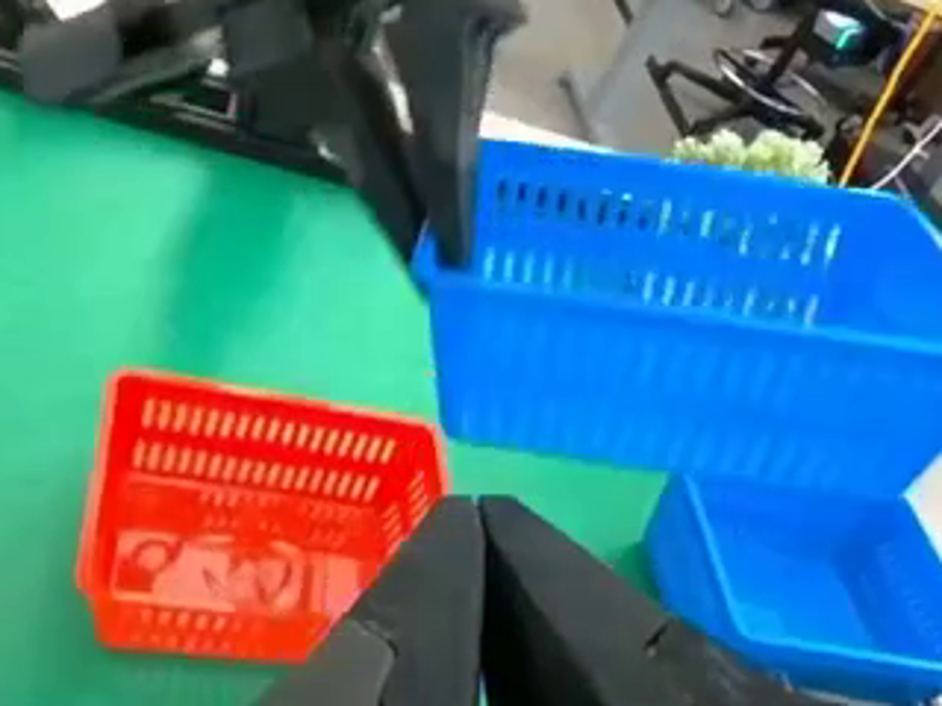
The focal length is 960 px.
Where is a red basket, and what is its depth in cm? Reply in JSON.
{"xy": [263, 492], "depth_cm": 44.6}
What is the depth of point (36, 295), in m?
0.494
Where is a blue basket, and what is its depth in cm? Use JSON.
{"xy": [707, 322], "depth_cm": 22.5}
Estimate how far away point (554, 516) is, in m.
0.509
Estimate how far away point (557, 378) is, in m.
0.244
